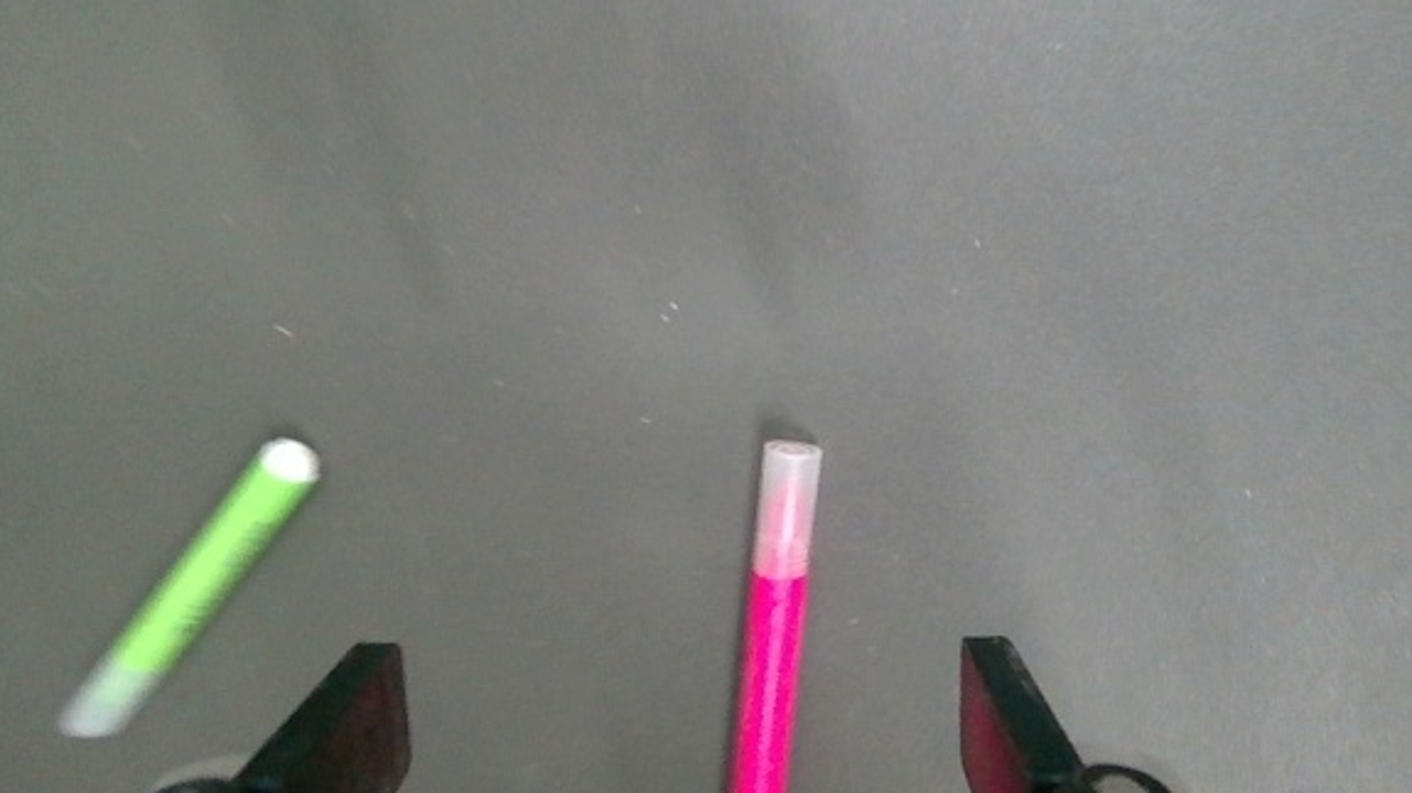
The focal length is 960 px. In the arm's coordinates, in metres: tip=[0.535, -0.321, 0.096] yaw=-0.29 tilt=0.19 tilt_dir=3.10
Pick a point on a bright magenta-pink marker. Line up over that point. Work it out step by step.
Bright magenta-pink marker: at (791, 465)
Going straight down, the gripper lands at: (776, 522)
Gap right in the picture ≈ 0.005 m
Gap up in the picture ≈ 0.016 m
Picture right, in the arm's axes = (cos(yaw), sin(yaw)) = (cos(-0.29), sin(-0.29)) = (0.958, -0.286)
Picture up, in the arm's axes = (-sin(yaw), cos(yaw)) = (0.286, 0.958)
Move = gap right × picture right + gap up × picture up = 0.005 × (0.958, -0.286) + 0.016 × (0.286, 0.958) = (0.009, 0.014) m
Target = tip + move = (0.535, -0.321) + (0.009, 0.014) = (0.544, -0.307) m
Distance to move = √(0.009² + 0.014²) = 0.017 m
Already lined up (within 0.02 m)? 0.017 < 0.02, so yes
